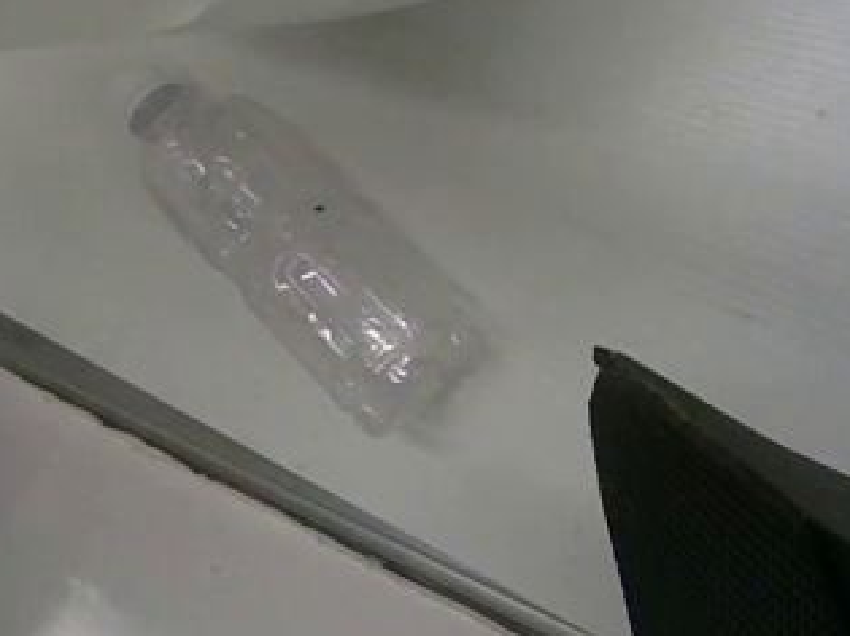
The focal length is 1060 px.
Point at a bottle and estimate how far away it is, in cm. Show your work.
Location: (352, 297)
Opposite edges: (148, 95), (445, 392)
Span in pixels = √((445 - 148)² + (392 - 95)²) = 420 px
Physical span ≈ 19.5 cm
Distance = focal length × physical span / span in pixels = 1060 × 19.5 / 420 = 49.2 cm
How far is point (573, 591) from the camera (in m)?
0.46
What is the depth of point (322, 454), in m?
0.52
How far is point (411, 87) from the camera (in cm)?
46.9
